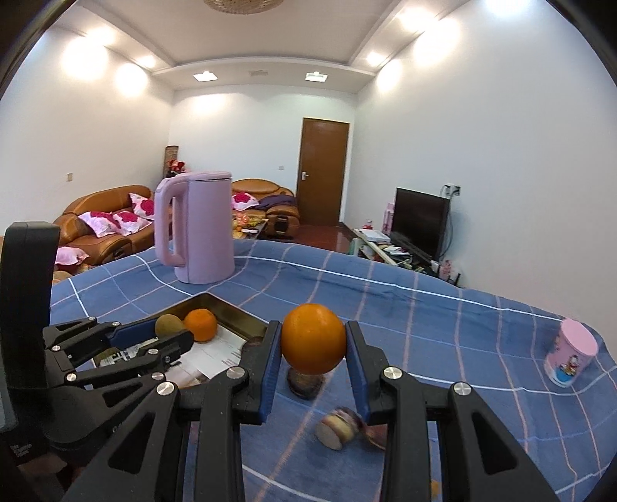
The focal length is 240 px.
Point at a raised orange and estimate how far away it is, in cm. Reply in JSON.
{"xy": [313, 338], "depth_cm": 10.4}
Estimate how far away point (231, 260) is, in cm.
48.9
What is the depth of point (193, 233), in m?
0.400
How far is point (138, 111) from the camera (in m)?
2.349
